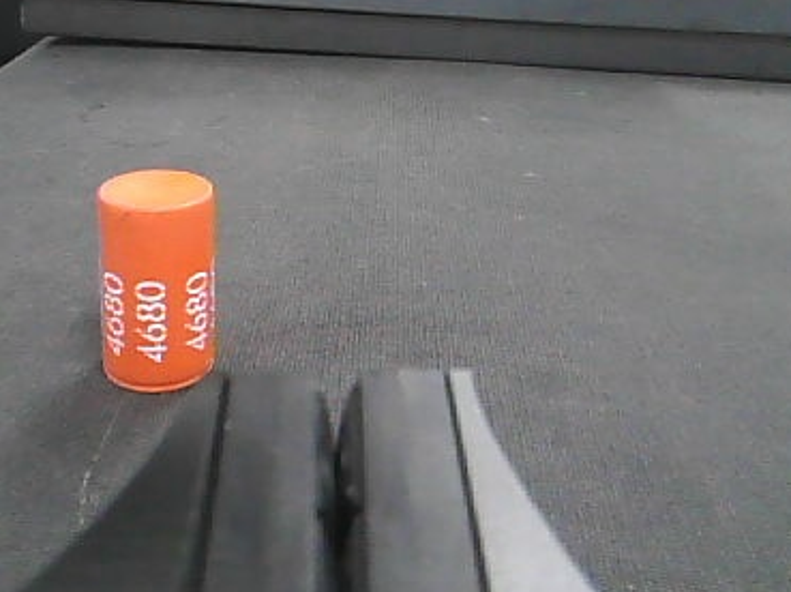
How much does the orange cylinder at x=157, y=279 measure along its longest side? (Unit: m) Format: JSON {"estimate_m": 0.087}
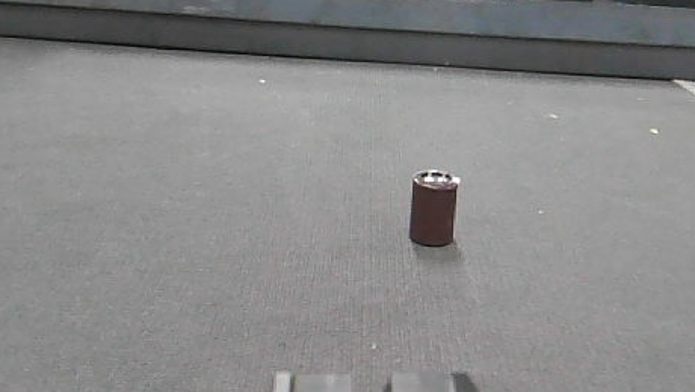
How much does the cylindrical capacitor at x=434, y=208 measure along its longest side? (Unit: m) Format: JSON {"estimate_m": 0.048}
